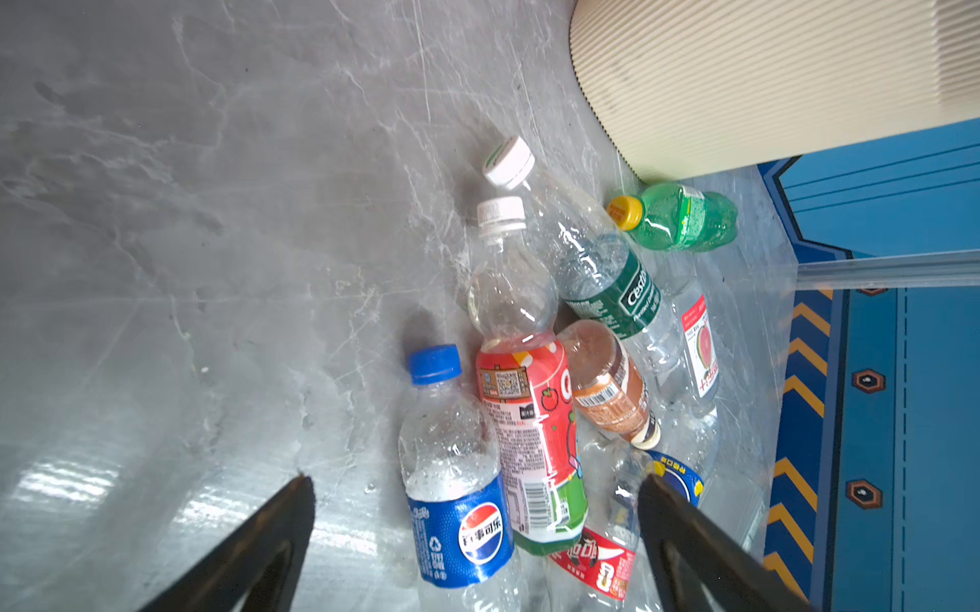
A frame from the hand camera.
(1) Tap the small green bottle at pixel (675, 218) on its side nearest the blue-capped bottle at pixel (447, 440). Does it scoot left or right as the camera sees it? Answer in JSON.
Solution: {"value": "right"}
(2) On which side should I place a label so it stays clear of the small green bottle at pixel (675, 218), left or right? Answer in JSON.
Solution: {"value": "left"}
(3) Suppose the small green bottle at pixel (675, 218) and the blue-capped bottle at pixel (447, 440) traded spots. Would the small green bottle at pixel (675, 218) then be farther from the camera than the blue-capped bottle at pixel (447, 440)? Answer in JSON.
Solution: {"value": "no"}
